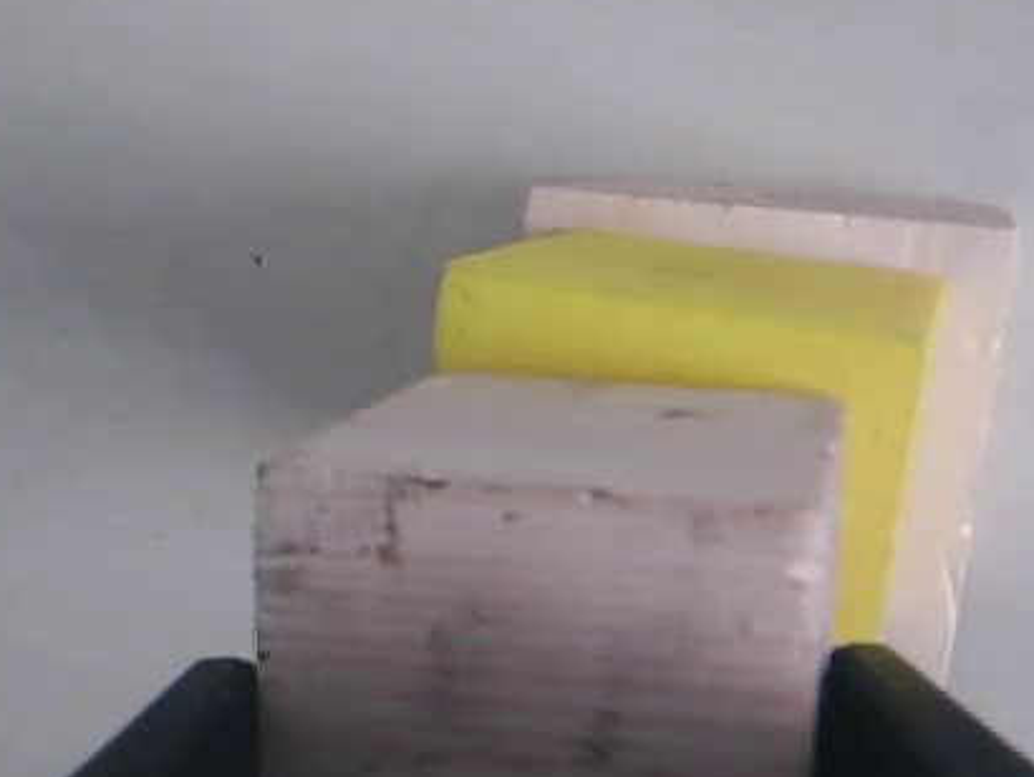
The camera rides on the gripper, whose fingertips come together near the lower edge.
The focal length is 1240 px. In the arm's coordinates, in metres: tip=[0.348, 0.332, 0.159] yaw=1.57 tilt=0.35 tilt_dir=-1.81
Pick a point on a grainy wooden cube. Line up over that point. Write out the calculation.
Grainy wooden cube: at (546, 594)
Going straight down, the gripper lands at: (544, 749)
Error right in the picture ≈ 0.003 m
Error up in the picture ≈ 0.021 m
Picture right, in the arm's axes = (cos(yaw), sin(yaw)) = (cos(1.57), sin(1.57)) = (0.001, 1.000)
Picture up, in the arm's axes = (-sin(yaw), cos(yaw)) = (-1.000, 0.001)
Move = error right · picture right + error up · picture up = 0.003 · (0.001, 1.000) + 0.021 · (-1.000, 0.001) = (-0.021, 0.003) m
New position = tip + move = (0.348, 0.332) + (-0.021, 0.003) = (0.327, 0.335) m
Length of the move = √((-0.021)² + 0.003²) = 0.021 m
Lined up before the move (within 0.02 m)? 0.021 ≥ 0.02, so no
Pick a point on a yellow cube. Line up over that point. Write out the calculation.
Yellow cube: at (586, 303)
Going straight down, the gripper lands at: (544, 749)
Error right in the picture ≈ -0.009 m (as if seen from straight overhead; perspective puts the point's pixel right of the landing spot)
Error up in the picture ≈ 0.035 m
Picture right, in the arm's axes = (cos(yaw), sin(yaw)) = (cos(1.57), sin(1.57)) = (0.001, 1.000)
Picture up, in the arm's axes = (-sin(yaw), cos(yaw)) = (-1.000, 0.001)
Move = error right · picture right + error up · picture up = -0.009 · (0.001, 1.000) + 0.035 · (-1.000, 0.001) = (-0.035, -0.009) m
New position = tip + move = (0.348, 0.332) + (-0.035, -0.009) = (0.313, 0.323) m
Length of the move = √((-0.035)² + (-0.009)²) = 0.036 m
Lined up before the move (within 0.02 m)? 0.036 ≥ 0.02, so no
